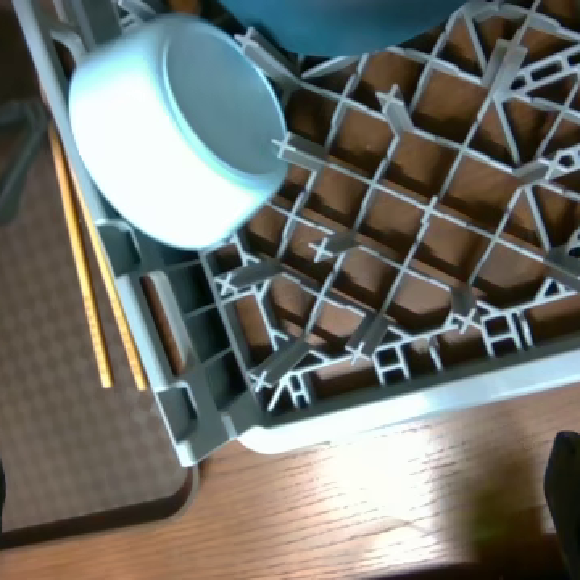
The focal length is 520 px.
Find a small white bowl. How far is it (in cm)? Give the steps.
Location: (176, 110)
Endpoints: (119, 39), (242, 222)
Size in the image = sqrt((242 - 119)^2 + (222 - 39)^2) = 220 px
Actual size: about 9.9 cm
Depth = focal length * actual size / size in the image = 520 * 9.9 / 220 = 23.4 cm
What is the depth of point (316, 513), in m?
0.374
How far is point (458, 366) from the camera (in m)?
0.317
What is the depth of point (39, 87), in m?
0.389
